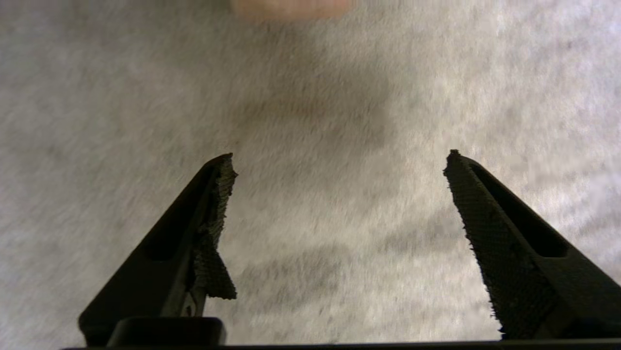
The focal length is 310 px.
In this image, the depth of the spot at pixel (158,96) is roughly 12.5 cm.
As the crow flies, the spot at pixel (378,250) to the spot at pixel (398,162) is 7.2 cm.
The spot at pixel (378,250) is at a depth of 21.3 cm.
From the lens, the spot at pixel (604,139) is about 19.9 cm away.
The camera is separated from the spot at pixel (23,109) by 11.9 cm.
Checking the spot at pixel (398,162) against the spot at pixel (240,276), the one with less depth is the spot at pixel (398,162).
Measured point to point, the spot at pixel (488,107) and the spot at pixel (604,139) are 10.4 cm apart.
